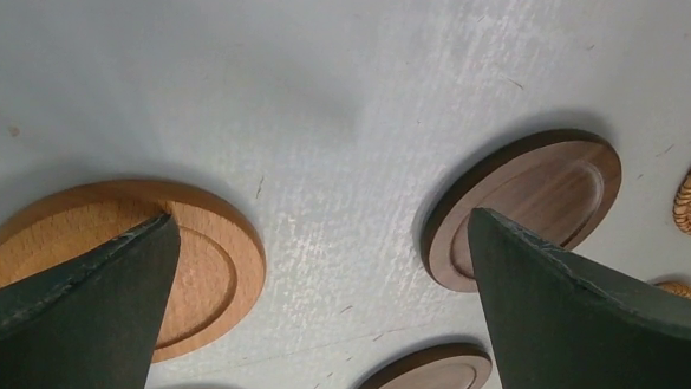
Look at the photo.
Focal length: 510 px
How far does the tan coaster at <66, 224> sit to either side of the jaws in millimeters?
left by 72
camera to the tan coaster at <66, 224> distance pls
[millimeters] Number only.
143
